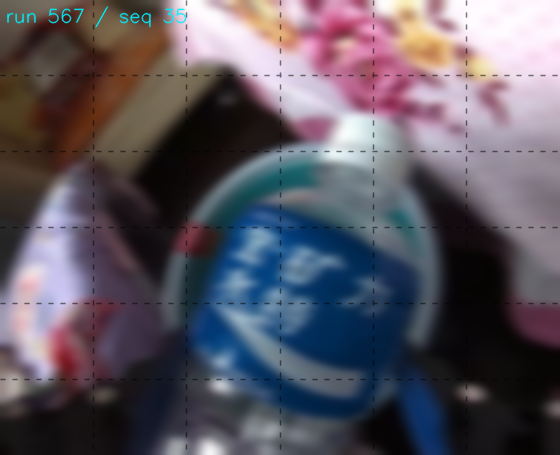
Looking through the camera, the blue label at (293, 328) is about 7 centimetres away.
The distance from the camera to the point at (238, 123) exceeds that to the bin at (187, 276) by 82 centimetres.
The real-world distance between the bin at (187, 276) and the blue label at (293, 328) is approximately 25 centimetres.
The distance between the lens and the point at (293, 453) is 7 centimetres.
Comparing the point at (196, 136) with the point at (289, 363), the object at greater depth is the point at (196, 136).
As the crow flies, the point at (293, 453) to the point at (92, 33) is 152 centimetres.
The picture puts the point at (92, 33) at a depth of 102 centimetres.
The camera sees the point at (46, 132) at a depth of 106 centimetres.
